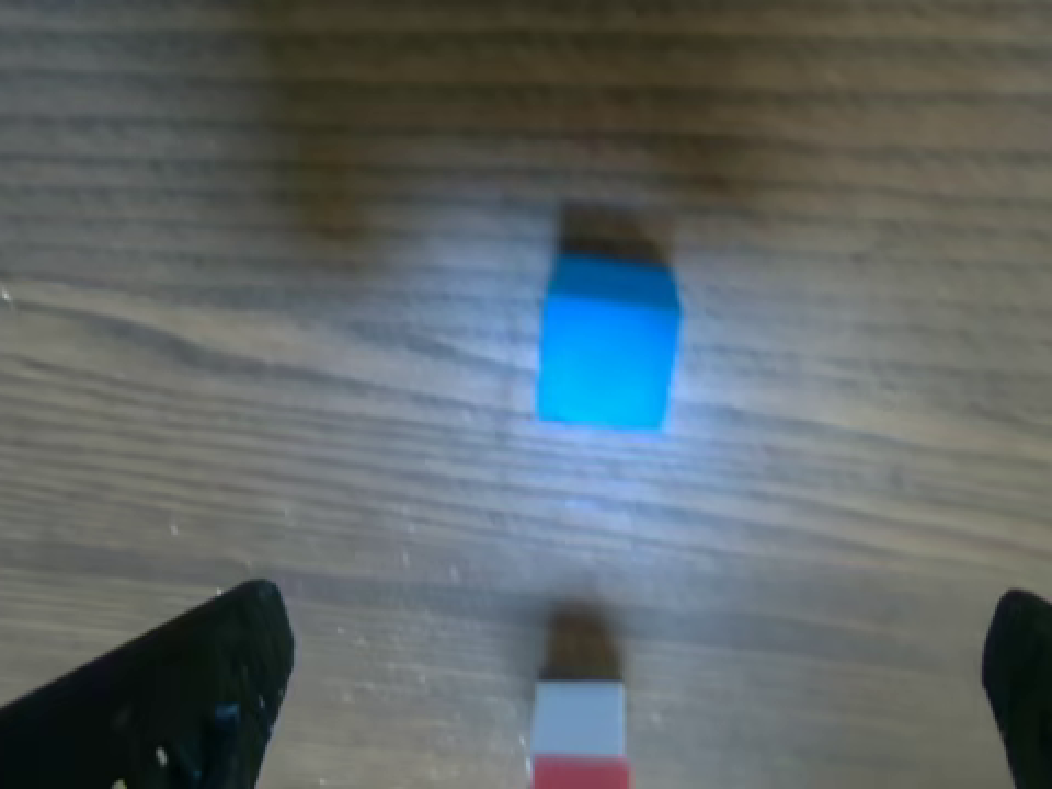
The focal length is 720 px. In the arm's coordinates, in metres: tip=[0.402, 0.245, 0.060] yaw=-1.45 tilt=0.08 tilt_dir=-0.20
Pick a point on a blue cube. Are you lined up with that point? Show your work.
Blue cube: at (608, 342)
Where the gripper would land: (631, 395)
Offset right in the picture ≈ -0.005 m
Offset up in the picture ≈ 0.022 m
Picture right, in the arm's axes = (cos(yaw), sin(yaw)) = (cos(-1.45), sin(-1.45)) = (0.121, -0.993)
Picture up, in the arm's axes = (-sin(yaw), cos(yaw)) = (0.993, 0.121)
Move = offset right × picture right + offset up × picture up = -0.005 × (0.121, -0.993) + 0.022 × (0.993, 0.121) = (0.021, 0.008) m
Goal = tip + move = (0.402, 0.245) + (0.021, 0.008) = (0.423, 0.253) m
Length of the move = √(0.021² + 0.008²) = 0.022 m
Lined up (within 0.02 m)? 0.022 ≥ 0.02, so no
